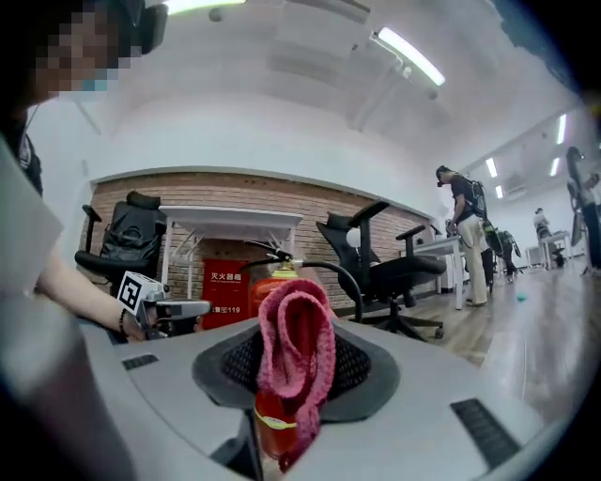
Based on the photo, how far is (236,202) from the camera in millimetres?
1264

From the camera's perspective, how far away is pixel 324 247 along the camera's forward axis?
138.9 centimetres

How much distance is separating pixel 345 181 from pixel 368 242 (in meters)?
1.122

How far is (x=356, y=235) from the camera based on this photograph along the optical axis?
3.053 feet

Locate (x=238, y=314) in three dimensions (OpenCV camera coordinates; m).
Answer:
(-0.424, 0.482, 0.902)

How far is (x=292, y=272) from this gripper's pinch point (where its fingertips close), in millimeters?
148

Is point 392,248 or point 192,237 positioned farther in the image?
point 392,248

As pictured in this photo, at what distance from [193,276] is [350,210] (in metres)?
1.713

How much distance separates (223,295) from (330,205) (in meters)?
1.326

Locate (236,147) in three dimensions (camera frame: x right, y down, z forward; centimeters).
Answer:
(-66.6, -105.8, 127.4)

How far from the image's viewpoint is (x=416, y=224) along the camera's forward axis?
1.844 m

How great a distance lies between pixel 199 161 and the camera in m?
1.158

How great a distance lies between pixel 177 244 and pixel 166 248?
1.891 feet

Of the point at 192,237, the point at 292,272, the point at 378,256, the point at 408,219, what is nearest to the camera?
the point at 292,272

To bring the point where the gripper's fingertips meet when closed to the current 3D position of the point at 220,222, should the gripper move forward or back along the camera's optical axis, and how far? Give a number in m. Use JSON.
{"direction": "forward", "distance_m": 0.628}

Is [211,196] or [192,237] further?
[211,196]

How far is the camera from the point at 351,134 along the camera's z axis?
1.755 meters

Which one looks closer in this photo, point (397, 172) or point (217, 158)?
point (217, 158)

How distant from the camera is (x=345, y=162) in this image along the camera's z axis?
61.48 inches

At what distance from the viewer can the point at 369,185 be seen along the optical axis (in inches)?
62.09

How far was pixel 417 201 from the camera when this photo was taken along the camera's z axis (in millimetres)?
1805

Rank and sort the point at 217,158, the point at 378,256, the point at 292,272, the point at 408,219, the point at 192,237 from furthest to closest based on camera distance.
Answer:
the point at 408,219, the point at 378,256, the point at 217,158, the point at 192,237, the point at 292,272

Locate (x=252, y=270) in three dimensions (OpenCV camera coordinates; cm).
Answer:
(-39.5, 20.9, 117.3)

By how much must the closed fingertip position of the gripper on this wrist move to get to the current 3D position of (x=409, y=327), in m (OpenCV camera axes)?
(0.559, 0.352, 0.433)

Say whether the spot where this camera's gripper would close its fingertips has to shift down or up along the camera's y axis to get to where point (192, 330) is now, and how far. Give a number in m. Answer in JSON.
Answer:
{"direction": "down", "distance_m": 0.122}

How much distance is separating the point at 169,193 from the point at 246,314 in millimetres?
1404

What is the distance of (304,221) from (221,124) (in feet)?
5.212
